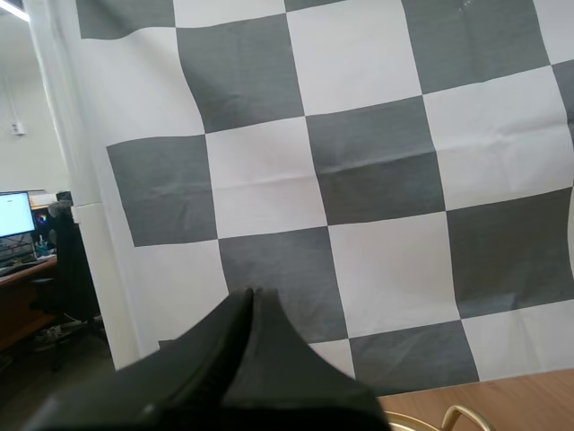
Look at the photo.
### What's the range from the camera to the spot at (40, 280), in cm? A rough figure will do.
Estimated at 254 centimeters.

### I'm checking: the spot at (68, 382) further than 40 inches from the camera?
Yes

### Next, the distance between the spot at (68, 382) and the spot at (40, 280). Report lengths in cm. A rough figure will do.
Looks like 76 centimeters.

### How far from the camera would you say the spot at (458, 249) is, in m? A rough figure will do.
I'd estimate 0.46 meters.

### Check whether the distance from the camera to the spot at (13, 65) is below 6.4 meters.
Yes

